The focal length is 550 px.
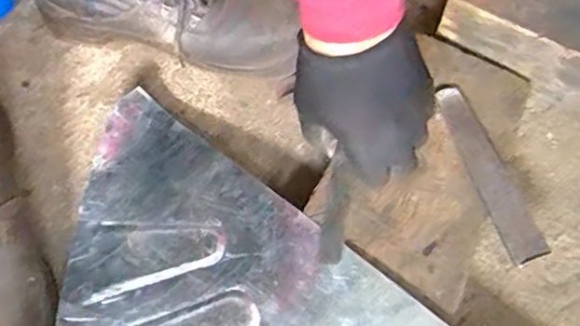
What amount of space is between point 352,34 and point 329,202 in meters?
0.172

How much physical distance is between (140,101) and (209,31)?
101 mm

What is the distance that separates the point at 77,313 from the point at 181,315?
0.293 feet

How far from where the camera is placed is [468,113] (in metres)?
0.524

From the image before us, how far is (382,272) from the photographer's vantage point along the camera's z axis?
1.536 ft

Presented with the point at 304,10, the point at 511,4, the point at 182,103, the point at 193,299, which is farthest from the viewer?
the point at 182,103

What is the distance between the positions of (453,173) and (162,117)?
28.7 centimetres

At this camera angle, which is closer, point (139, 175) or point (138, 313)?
point (138, 313)

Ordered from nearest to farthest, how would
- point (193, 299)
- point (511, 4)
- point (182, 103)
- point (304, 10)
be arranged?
point (304, 10) < point (193, 299) < point (511, 4) < point (182, 103)

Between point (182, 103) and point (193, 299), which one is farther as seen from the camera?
point (182, 103)

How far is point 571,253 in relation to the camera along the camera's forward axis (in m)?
0.514

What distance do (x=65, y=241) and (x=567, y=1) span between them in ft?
1.713

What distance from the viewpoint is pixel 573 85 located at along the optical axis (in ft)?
1.730

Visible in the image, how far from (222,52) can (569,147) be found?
0.362 meters

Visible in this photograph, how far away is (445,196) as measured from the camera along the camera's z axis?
1.626ft

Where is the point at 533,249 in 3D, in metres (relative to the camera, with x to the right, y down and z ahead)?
(0.206, 0.073, 0.469)

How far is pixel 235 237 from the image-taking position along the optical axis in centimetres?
49.1

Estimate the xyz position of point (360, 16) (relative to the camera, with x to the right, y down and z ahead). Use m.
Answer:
(0.045, -0.093, 0.351)

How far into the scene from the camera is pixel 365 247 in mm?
480

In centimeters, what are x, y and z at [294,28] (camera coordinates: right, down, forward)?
(0.4, -12.8, 52.7)

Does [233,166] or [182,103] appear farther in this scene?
[182,103]

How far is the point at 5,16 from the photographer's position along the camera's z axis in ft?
2.077

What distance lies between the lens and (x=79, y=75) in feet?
1.955
